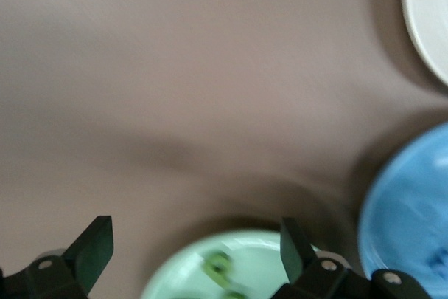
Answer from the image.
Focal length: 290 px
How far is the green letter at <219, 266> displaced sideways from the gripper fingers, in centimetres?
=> right by 1.4
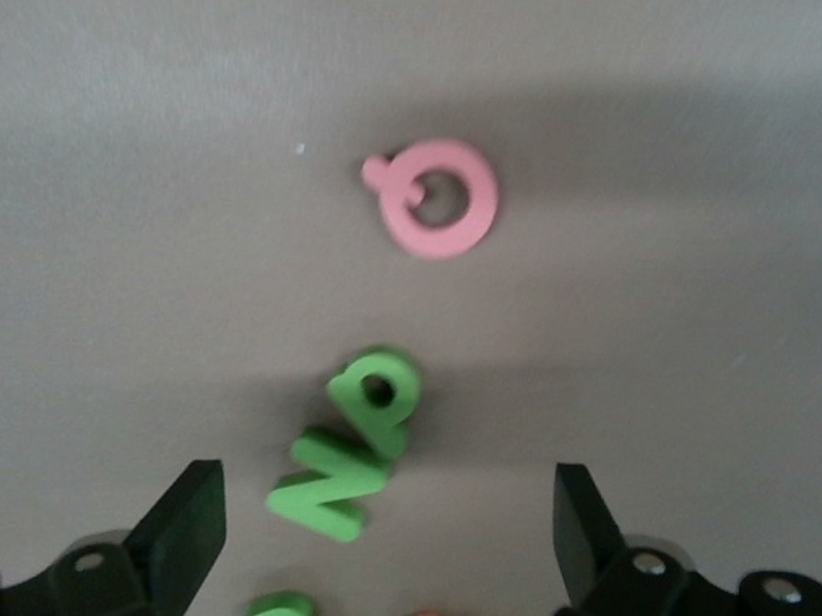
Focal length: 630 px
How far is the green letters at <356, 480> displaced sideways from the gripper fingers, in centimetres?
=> left by 1.2
